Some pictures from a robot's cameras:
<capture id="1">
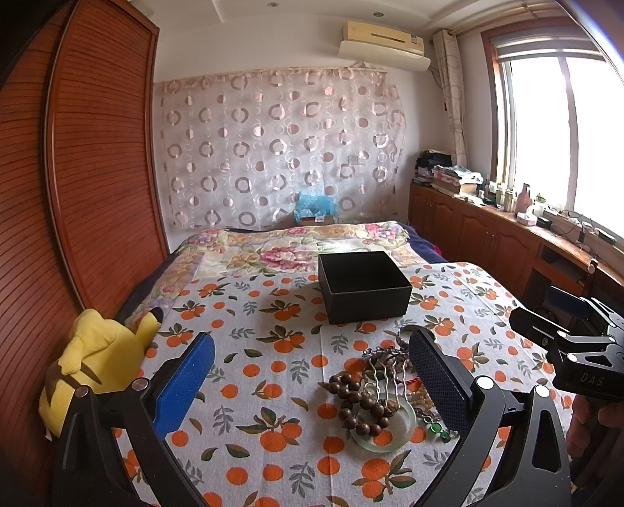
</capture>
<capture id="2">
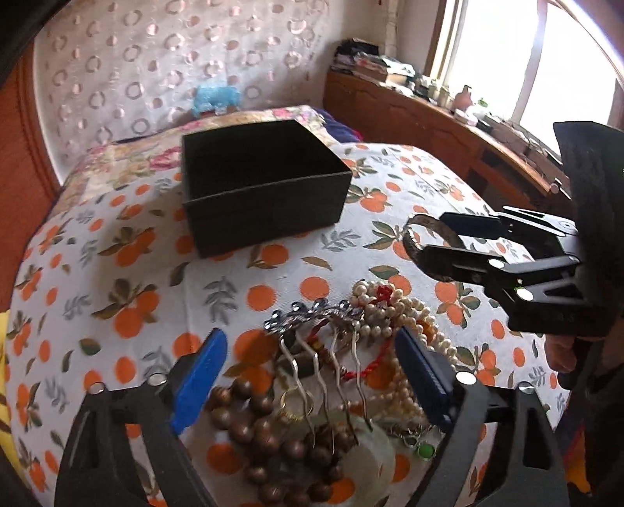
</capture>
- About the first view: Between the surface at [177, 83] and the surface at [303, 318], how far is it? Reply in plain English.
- roughly 237 cm
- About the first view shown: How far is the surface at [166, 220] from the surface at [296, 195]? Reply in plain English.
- About 130 cm apart.
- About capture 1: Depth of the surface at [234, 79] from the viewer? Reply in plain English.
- That's 155 cm.
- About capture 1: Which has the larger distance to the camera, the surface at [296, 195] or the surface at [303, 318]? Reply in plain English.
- The surface at [296, 195] is further.
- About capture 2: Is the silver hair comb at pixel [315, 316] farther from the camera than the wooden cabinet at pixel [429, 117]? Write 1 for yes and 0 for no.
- 0
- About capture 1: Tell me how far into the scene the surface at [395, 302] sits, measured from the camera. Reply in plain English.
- The camera is 34 cm from the surface at [395, 302].
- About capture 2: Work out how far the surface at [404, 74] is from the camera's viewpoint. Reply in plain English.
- 122 cm, roughly.
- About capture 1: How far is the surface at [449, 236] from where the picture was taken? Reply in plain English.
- Estimated at 171 cm.
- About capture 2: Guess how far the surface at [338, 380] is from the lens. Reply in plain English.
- The depth is 13 cm.
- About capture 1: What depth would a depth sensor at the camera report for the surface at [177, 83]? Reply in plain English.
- Its depth is about 145 cm.
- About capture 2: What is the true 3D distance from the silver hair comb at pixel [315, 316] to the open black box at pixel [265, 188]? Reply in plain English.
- roughly 9 cm
